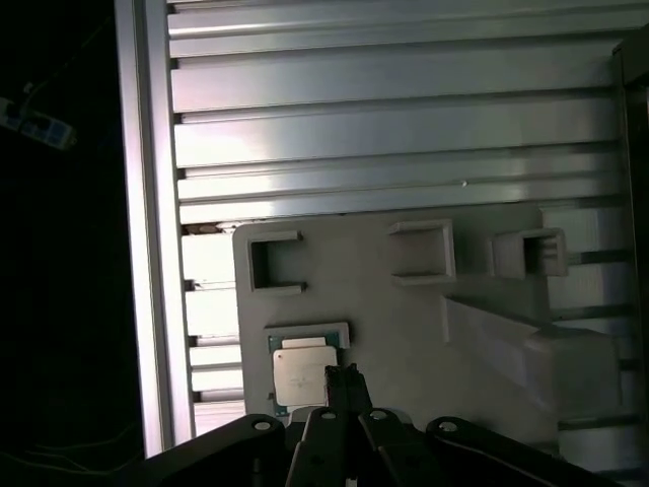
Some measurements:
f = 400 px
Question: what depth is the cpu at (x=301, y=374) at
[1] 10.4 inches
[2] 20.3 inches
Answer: 1

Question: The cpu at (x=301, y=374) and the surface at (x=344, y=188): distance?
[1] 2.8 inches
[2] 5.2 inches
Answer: 2

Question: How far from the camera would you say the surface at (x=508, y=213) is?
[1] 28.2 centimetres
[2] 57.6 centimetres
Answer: 1

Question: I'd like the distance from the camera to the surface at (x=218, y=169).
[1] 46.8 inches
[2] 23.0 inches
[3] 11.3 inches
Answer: 3

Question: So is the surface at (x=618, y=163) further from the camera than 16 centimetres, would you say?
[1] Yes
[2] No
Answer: 1

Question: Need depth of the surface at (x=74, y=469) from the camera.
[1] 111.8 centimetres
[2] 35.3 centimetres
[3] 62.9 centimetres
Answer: 1

